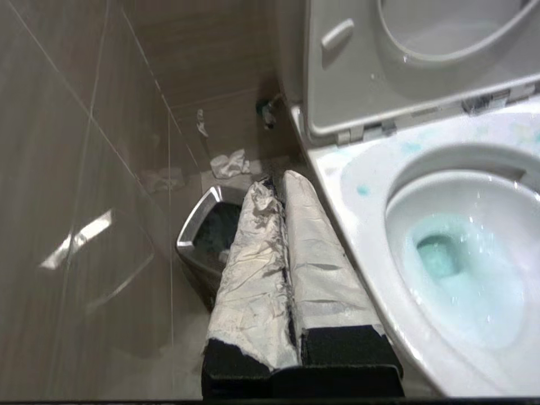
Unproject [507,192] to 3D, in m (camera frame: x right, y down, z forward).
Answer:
(0.390, -0.017, 0.629)

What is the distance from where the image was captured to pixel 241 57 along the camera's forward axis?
85.1 centimetres

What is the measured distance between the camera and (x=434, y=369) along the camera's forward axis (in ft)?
1.408

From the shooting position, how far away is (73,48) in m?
0.469

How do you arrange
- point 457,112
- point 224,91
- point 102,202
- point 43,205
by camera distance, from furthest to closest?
point 224,91
point 457,112
point 102,202
point 43,205

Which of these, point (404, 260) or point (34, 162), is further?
point (404, 260)

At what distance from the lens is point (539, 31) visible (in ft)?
1.771

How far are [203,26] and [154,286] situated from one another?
1.798 feet

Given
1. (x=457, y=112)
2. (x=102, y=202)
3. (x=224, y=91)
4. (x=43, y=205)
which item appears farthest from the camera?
(x=224, y=91)

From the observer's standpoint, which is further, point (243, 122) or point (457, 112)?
point (243, 122)

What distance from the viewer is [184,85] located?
0.898m

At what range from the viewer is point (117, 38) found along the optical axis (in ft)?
2.110

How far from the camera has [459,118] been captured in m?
0.612

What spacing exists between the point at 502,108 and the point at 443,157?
126 mm

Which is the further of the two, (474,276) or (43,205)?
(474,276)

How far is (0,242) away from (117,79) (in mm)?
419

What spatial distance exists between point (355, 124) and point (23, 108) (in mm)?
446

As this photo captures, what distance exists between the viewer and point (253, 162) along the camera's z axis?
3.878 ft

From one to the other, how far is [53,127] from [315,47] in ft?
1.107

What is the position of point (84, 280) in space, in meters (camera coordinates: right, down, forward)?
(-0.196, 0.083, 0.374)

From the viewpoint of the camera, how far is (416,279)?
648 millimetres

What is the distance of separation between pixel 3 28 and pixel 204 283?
533mm

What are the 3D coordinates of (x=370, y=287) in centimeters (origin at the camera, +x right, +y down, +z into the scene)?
(13.2, 11.1, 49.1)
